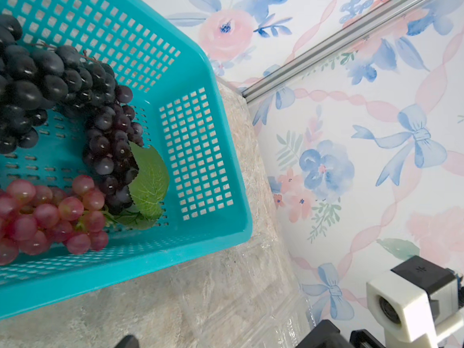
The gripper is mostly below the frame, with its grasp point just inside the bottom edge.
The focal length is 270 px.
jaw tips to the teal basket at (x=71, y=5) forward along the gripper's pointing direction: 23.8 centimetres
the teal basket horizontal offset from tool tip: Left: 15.4 centimetres
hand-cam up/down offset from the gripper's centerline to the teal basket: Up: 12.2 centimetres
